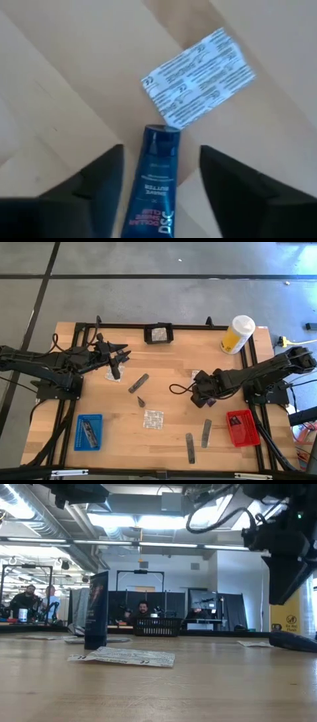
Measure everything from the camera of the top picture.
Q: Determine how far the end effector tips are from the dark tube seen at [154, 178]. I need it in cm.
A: 5.2
